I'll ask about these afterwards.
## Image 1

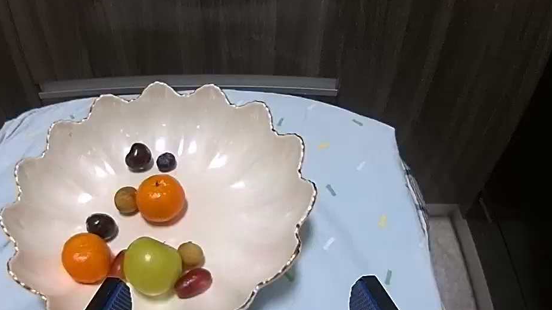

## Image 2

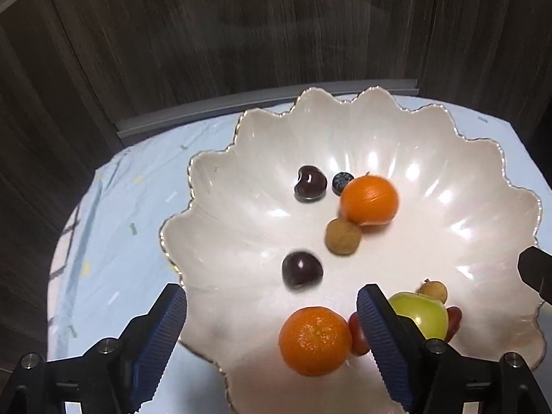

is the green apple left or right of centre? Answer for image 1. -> Left.
